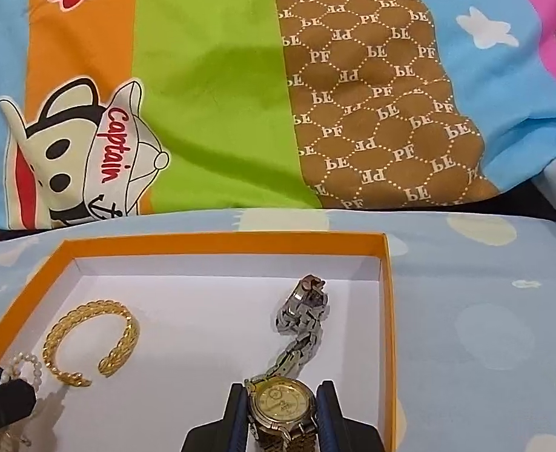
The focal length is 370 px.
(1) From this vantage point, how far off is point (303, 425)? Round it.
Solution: 10 cm or so.
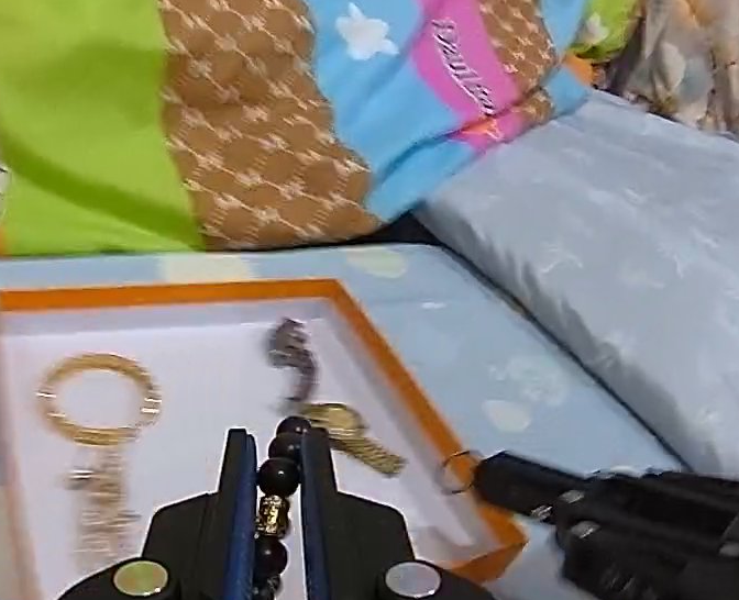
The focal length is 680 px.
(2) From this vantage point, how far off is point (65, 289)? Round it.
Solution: 33 cm or so.
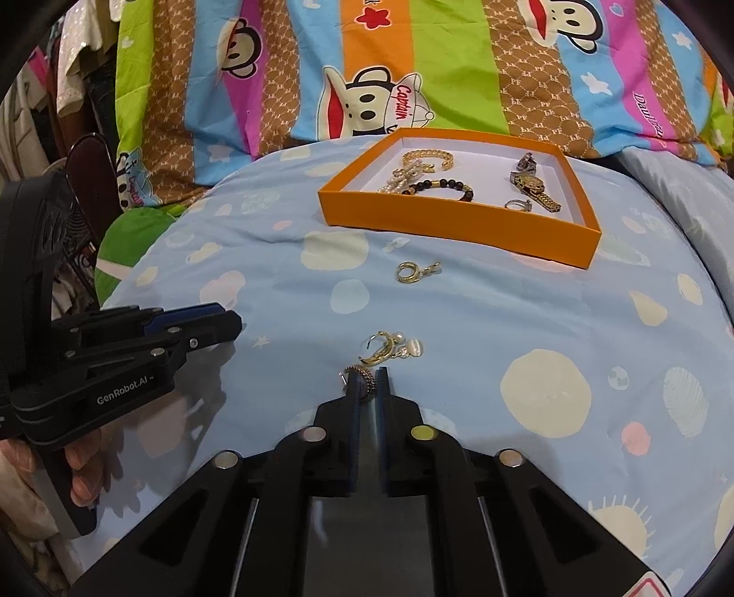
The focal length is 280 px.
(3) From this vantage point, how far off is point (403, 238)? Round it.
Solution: 19 cm or so.
